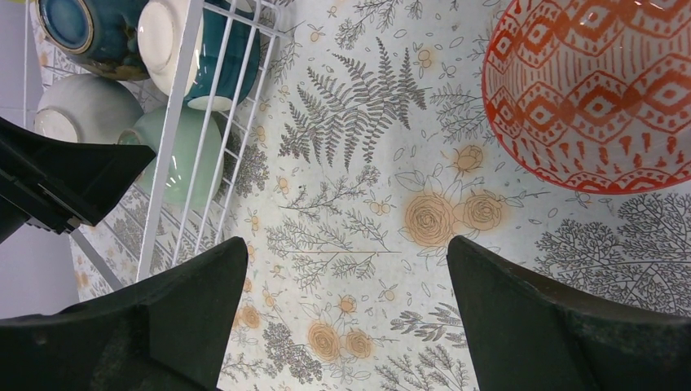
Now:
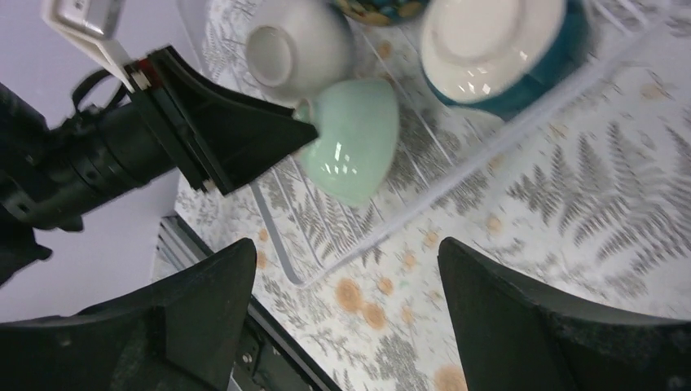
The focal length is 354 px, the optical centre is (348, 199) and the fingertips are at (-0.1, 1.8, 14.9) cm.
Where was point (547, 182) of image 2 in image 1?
[295, 130]
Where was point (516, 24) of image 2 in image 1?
[174, 24]
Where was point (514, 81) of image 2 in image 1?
[198, 63]
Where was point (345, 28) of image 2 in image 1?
[120, 89]
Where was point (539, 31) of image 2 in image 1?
[189, 19]
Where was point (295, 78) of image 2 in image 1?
[84, 138]
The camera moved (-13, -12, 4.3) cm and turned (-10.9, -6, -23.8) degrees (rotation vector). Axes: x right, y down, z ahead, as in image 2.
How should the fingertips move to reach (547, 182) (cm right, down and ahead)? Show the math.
Match in image 1: (295, 130)
Lens distortion: small
With the camera's turn undone = (295, 130) rotated by (10.9, 6, 23.8) degrees = (378, 50)
Shift in x = 378 - 547 = -169 px
Pixels from centre = 378 - 348 = 30 px
Depth = (focal length * move right - pixels from centre * move ahead) / shift = (354 * (-13) - 30 * 4.3) / (-169) = (-4602 - 129) / (-169) = -4731 / (-169) = 28.0 cm
Right of the camera ≈ 15.9 cm
Down from the camera ≈ -1.4 cm
Offset = (right, down, depth) - fingertips = (15.9, -1.4, 28.0) - (-0.1, 1.8, 14.9) = (16.0, -3.2, 13.1) cm
Between the fingers? no
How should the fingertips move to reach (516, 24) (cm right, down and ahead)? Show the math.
Match in image 1: (174, 24)
Lens distortion: small
With the camera's turn undone = (174, 24) rotated by (10.9, 6, 23.8) degrees = (303, -116)
Shift in x = 303 - 516 = -213 px
Pixels from centre = 303 - 348 = -45 px
Depth = (focal length * move right - pixels from centre * move ahead) / shift = (354 * (-13) - (-45) * 4.3) / (-213) = (-4602 - (-193.5)) / (-213) = -4408.5 / (-213) = 20.7 cm
Right of the camera ≈ 9.9 cm
Down from the camera ≈ -10.4 cm
Offset = (right, down, depth) - fingertips = (9.9, -10.4, 20.7) - (-0.1, 1.8, 14.9) = (10.0, -12.2, 5.8) cm
Between the fingers? no
